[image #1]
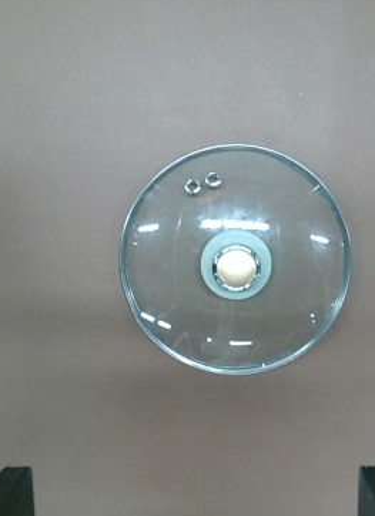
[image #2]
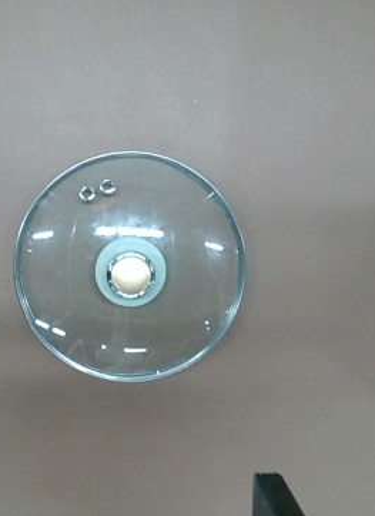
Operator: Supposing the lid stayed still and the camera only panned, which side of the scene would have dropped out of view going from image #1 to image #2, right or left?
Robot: Left
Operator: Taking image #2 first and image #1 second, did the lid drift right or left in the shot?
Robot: Right
